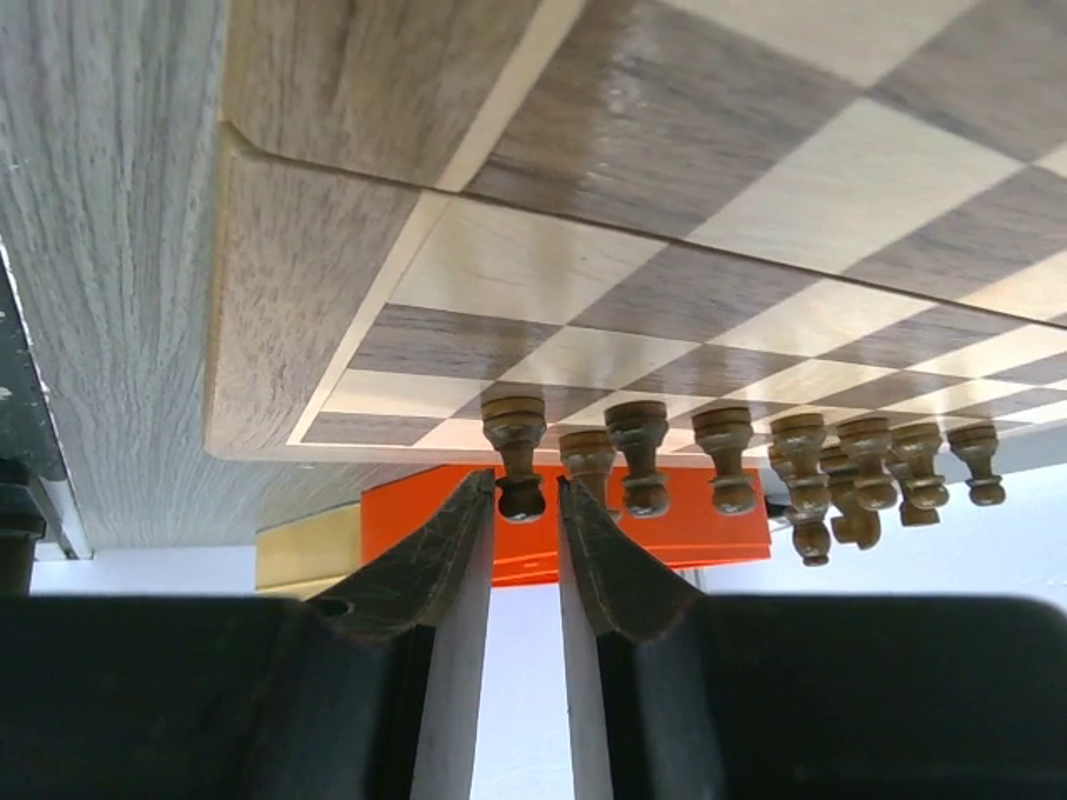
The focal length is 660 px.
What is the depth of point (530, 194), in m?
0.074
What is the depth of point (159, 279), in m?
0.134
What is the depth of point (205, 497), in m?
0.371
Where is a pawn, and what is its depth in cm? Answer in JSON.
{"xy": [512, 420], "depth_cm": 14.5}
